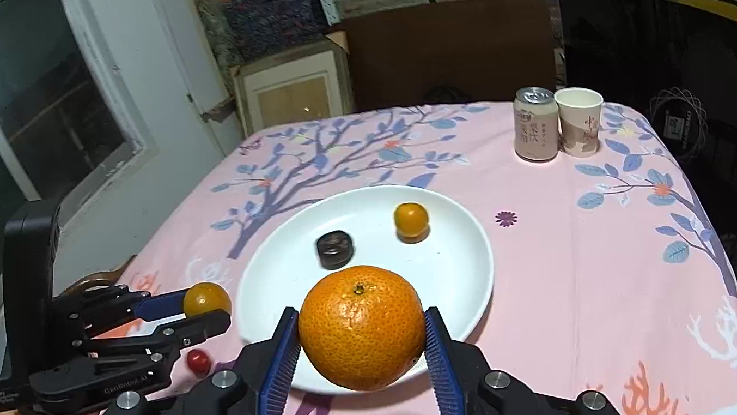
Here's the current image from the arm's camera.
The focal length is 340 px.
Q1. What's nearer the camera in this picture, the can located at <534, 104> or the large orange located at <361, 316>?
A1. the large orange

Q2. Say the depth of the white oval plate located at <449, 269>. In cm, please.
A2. 32.2 cm

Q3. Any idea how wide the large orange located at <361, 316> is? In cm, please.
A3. 4.2 cm

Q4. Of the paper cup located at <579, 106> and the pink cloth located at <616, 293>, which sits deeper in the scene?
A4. the paper cup

